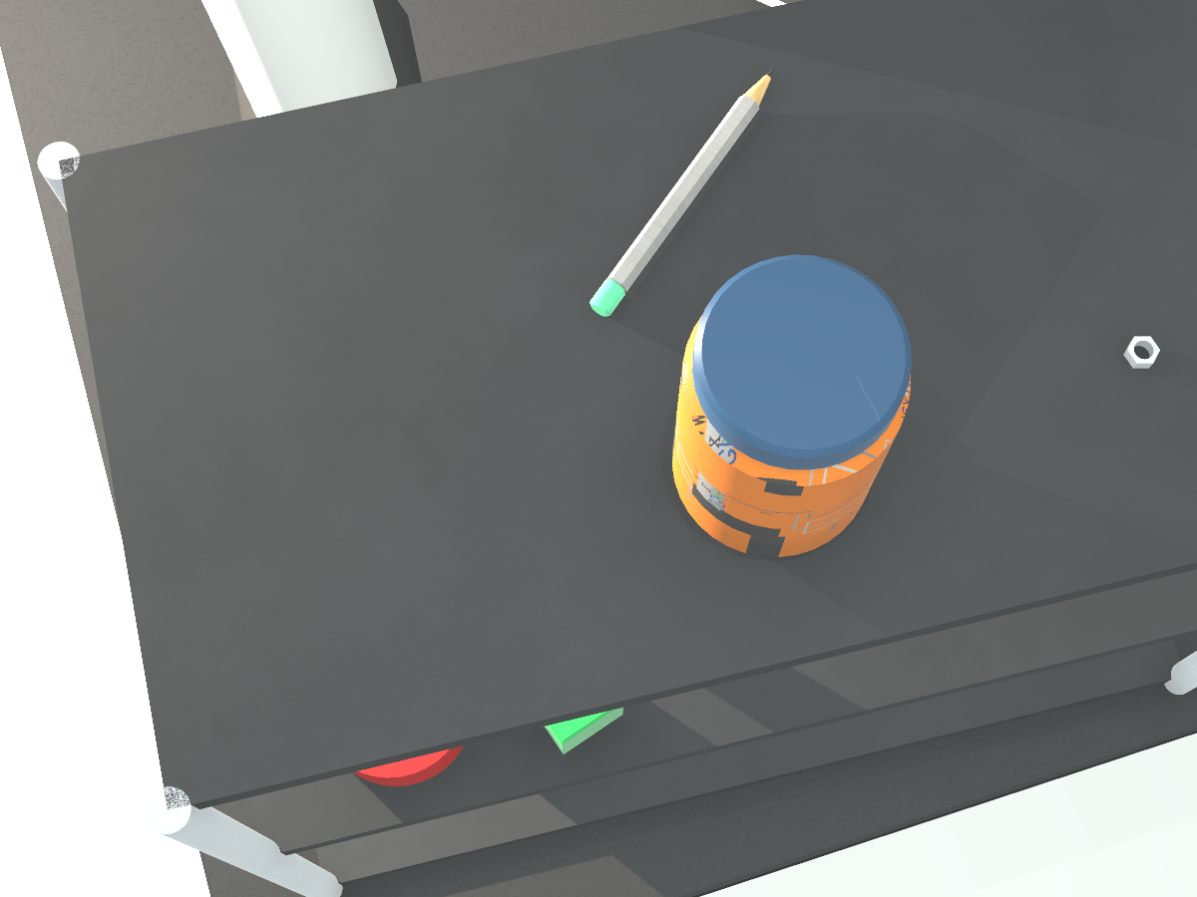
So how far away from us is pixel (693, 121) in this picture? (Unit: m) 0.648 m
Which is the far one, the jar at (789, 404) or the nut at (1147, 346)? the nut
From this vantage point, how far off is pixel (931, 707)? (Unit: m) 0.921 m
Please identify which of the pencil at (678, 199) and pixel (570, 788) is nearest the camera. the pencil at (678, 199)
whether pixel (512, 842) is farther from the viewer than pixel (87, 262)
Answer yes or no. yes
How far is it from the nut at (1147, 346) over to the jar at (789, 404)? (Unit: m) 0.180 m
